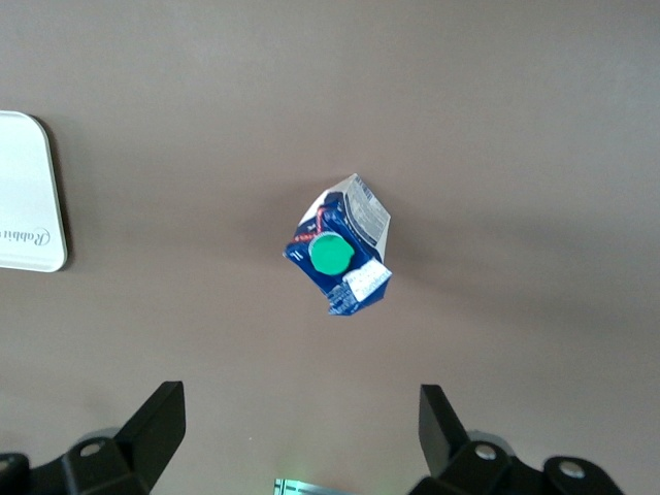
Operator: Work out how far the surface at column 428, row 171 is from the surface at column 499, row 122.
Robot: Approx. 9.3 cm
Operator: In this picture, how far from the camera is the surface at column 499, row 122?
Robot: Approx. 44.2 cm
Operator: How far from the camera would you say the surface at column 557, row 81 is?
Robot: Approx. 42.2 cm
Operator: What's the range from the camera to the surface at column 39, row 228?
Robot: Approx. 56.5 cm
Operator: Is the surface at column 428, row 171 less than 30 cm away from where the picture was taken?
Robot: No
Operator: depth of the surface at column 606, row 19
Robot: Approx. 39.9 cm
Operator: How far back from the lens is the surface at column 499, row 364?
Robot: Approx. 53.6 cm
